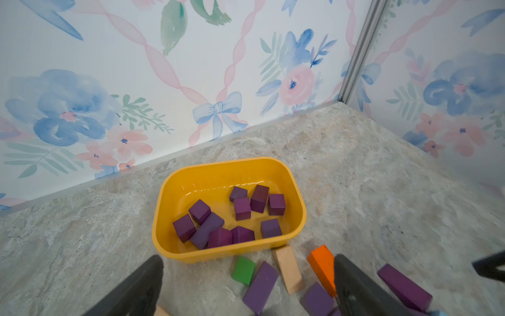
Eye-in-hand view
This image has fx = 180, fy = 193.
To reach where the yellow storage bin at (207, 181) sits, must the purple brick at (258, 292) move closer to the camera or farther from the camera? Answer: farther
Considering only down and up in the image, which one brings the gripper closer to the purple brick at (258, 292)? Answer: down
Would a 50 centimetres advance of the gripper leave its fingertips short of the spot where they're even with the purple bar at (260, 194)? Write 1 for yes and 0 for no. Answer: 0
